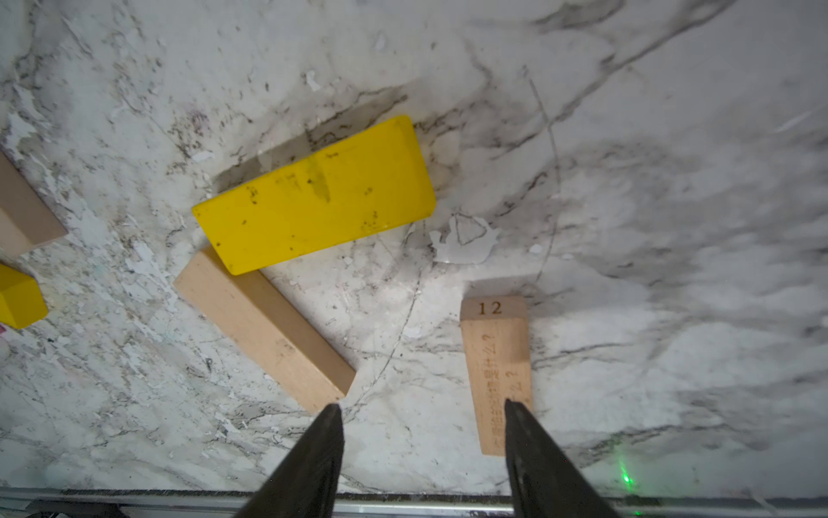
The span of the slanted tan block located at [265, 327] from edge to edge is 3.2 cm.
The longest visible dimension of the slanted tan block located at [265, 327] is 8.9 cm.
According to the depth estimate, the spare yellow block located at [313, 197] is 9.8 cm from the camera.
